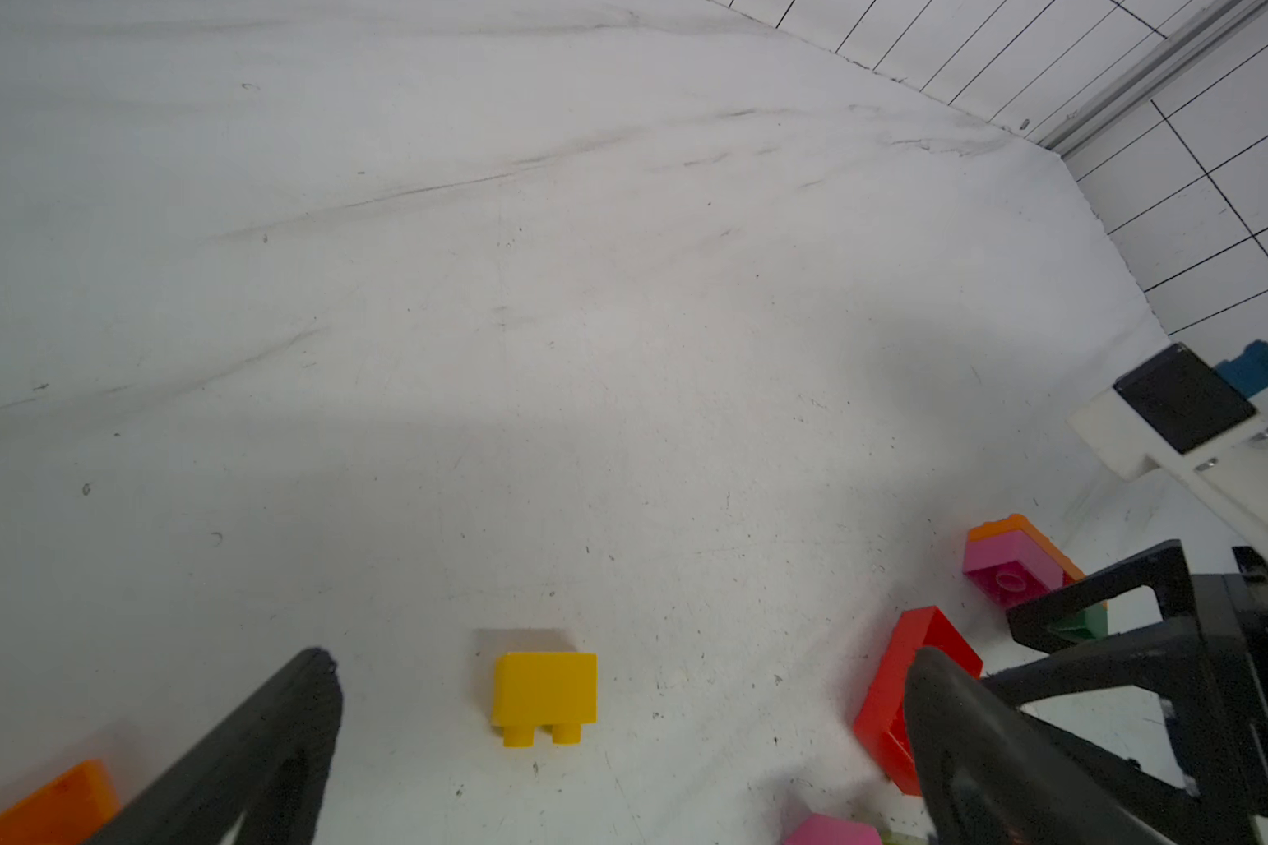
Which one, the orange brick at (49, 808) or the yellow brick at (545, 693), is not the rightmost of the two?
the orange brick
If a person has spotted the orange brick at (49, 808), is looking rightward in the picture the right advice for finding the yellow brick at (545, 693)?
yes
